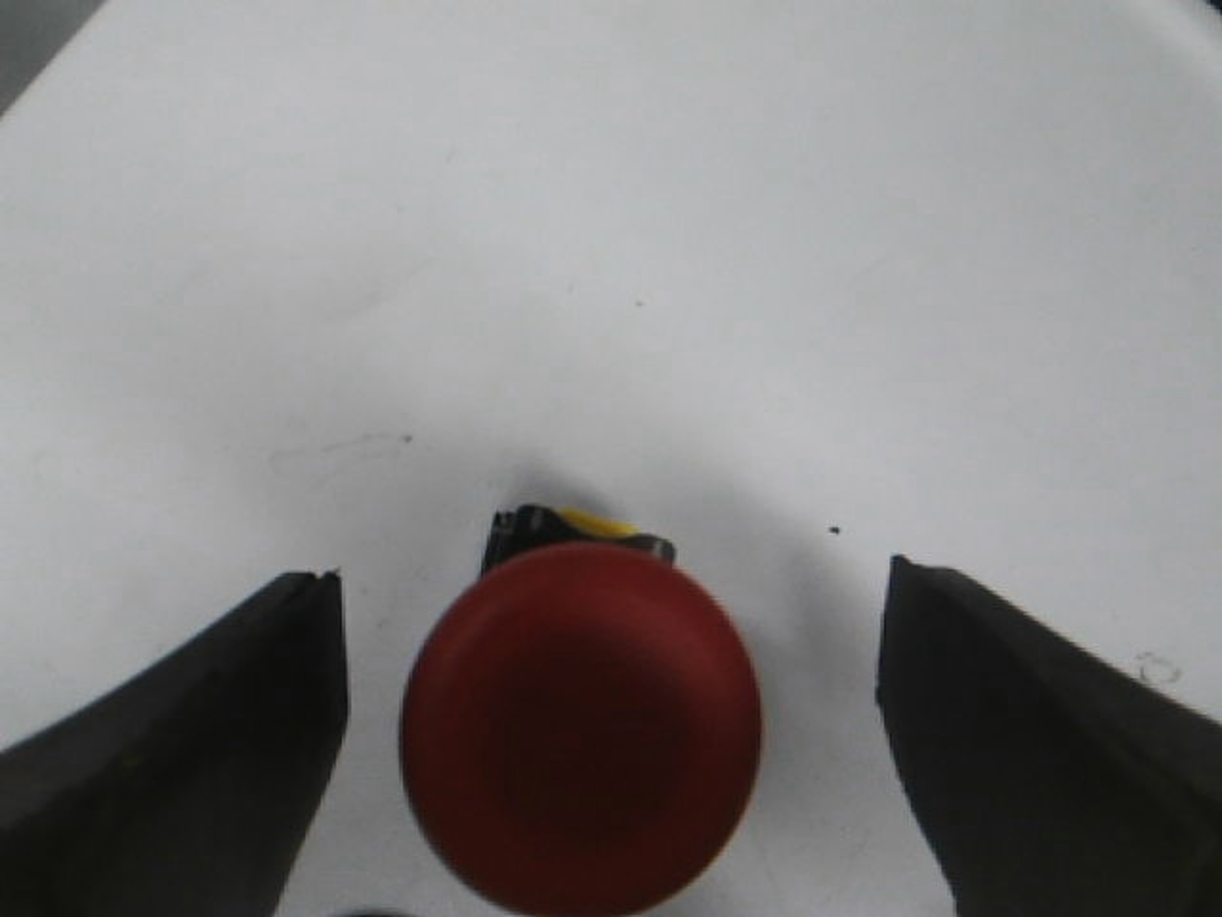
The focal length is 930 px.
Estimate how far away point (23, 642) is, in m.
0.163
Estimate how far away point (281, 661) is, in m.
0.098
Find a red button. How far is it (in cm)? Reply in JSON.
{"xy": [583, 698], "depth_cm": 9.9}
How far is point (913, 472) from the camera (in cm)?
18.5
